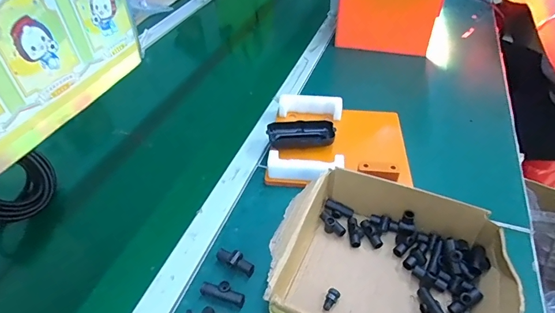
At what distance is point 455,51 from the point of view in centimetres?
90.0

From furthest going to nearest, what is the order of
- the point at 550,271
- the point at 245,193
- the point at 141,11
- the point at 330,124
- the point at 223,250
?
the point at 141,11, the point at 550,271, the point at 330,124, the point at 245,193, the point at 223,250

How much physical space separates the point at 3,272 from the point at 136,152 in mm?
264

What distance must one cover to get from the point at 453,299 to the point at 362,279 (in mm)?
104

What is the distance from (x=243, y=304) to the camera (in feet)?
1.389

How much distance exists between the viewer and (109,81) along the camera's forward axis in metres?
0.308

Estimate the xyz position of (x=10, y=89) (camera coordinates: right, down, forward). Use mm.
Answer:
(-171, -43, 235)

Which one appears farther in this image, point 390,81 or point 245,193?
point 390,81

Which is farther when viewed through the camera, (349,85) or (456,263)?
(349,85)

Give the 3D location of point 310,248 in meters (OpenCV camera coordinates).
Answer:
(0.043, 0.120, 0.480)

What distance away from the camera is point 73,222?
2.019 ft

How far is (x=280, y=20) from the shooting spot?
1.658m

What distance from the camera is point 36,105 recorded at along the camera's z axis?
254 millimetres

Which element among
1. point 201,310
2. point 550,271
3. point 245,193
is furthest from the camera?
point 550,271

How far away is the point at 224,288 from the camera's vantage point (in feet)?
1.400

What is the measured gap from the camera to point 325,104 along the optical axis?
667 millimetres

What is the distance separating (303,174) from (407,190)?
153 millimetres

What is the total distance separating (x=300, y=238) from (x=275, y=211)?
0.074 m

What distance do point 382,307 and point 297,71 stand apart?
0.543 meters

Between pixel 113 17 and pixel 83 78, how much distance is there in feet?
0.194

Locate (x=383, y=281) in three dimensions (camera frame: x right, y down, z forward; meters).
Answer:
(0.130, 0.154, 0.452)

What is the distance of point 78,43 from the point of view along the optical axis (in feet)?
0.905

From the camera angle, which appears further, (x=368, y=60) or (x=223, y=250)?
(x=368, y=60)
